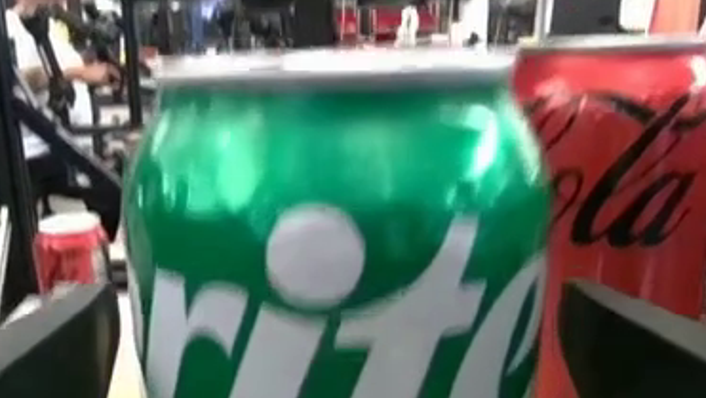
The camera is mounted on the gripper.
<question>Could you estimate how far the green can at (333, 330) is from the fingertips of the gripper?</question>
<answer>33 mm.</answer>
